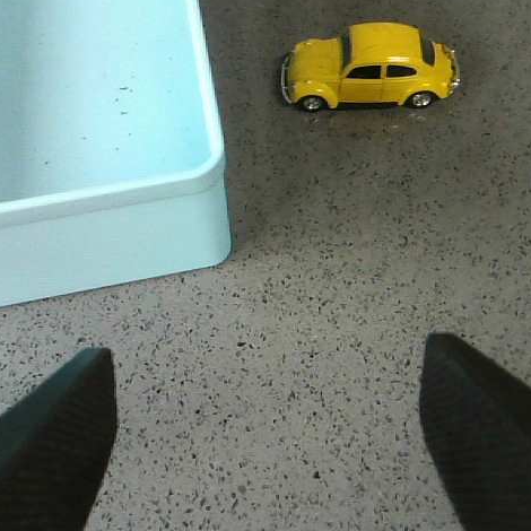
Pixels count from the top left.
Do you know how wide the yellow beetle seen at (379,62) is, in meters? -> For the yellow beetle seen at (379,62), the width is 0.047 m.
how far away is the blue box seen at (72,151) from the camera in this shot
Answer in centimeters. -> The camera sees the blue box seen at (72,151) at a depth of 35.1 cm.
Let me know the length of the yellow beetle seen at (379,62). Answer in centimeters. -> The longest measurement of the yellow beetle seen at (379,62) is around 11.2 cm.
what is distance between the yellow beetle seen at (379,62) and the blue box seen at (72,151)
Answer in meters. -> Going straight from the yellow beetle seen at (379,62) to the blue box seen at (72,151) covers 0.198 m.
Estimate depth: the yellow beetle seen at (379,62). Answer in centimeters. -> In camera coordinates, the yellow beetle seen at (379,62) has a depth of 33.2 cm.
